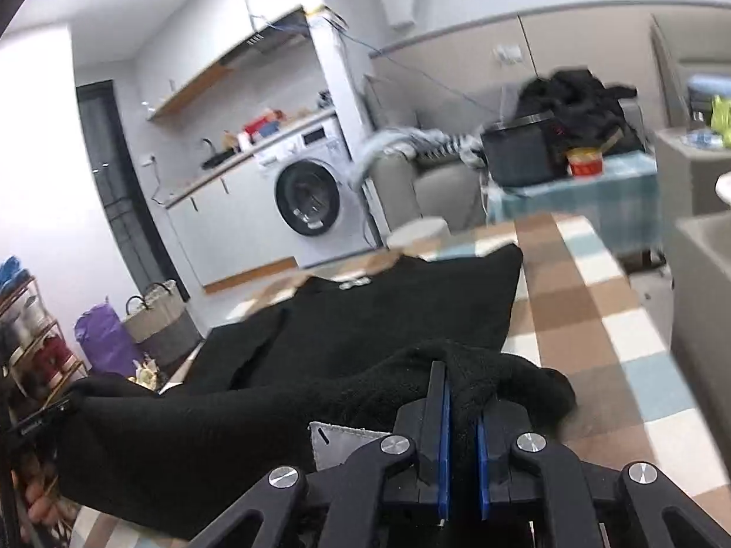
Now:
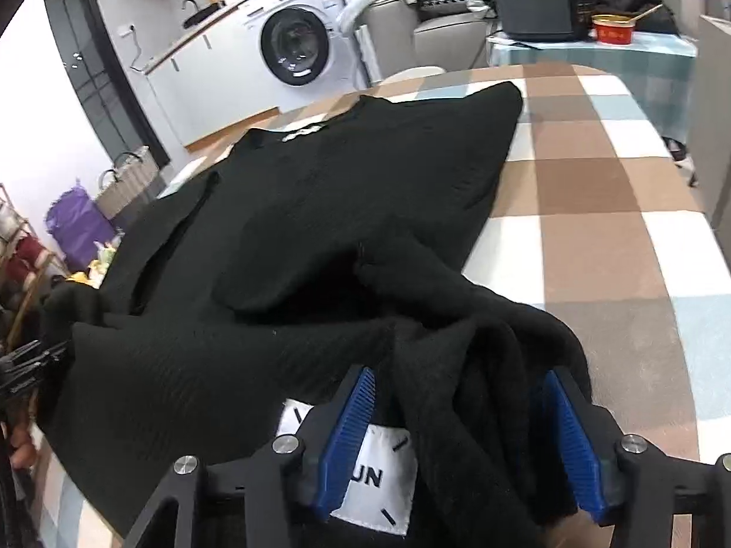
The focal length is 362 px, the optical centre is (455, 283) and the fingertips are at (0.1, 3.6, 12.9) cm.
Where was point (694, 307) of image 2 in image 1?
[637, 364]
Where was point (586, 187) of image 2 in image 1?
[565, 308]
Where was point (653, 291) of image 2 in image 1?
[609, 360]
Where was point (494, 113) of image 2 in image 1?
[501, 266]
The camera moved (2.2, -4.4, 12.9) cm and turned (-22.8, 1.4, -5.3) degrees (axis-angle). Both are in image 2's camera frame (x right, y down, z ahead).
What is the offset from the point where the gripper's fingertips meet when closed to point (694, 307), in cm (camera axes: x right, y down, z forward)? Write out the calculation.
In image 1: (637, 364)
Lens distortion: too large to triangulate
Estimated depth ≈ 16.1 cm
Right of the camera ≈ 12.6 cm
Down from the camera ≈ 1.2 cm
From the fingertips = (right, down, depth) − fingertips = (12.6, 1.2, 16.1) − (0.1, 3.6, 12.9) = (12.5, -2.4, 3.2) cm
Is that point where the fingertips would close? no
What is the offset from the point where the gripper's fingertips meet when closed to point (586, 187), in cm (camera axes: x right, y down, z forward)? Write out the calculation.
In image 1: (565, 308)
Lens distortion: too large to triangulate
Estimated depth ≈ 23.9 cm
Right of the camera ≈ 9.3 cm
Down from the camera ≈ -6.9 cm
From the fingertips = (right, down, depth) − fingertips = (9.3, -6.9, 23.9) − (0.1, 3.6, 12.9) = (9.2, -10.5, 11.0) cm
Is that point where the fingertips would close? no
